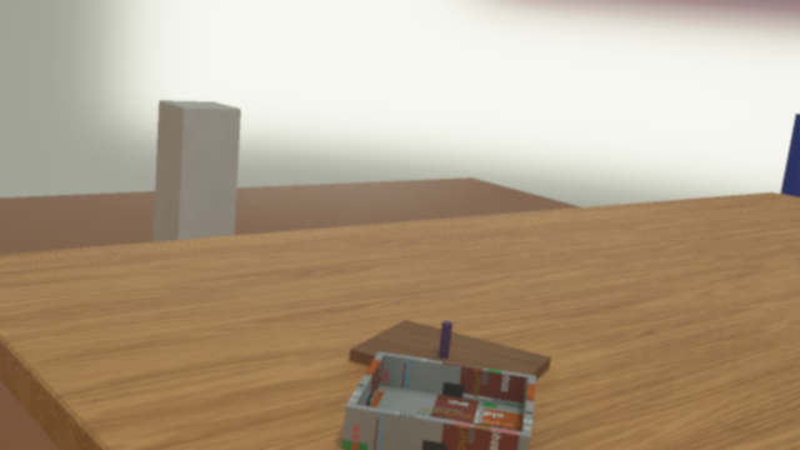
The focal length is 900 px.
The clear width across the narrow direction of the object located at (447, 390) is 0.074 meters.
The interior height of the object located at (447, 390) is 0.019 meters.
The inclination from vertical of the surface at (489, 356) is 90°.
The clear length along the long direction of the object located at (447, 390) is 0.084 meters.
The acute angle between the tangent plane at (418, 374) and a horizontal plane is 90°.
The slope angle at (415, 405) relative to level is 0°.
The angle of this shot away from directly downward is 78°.
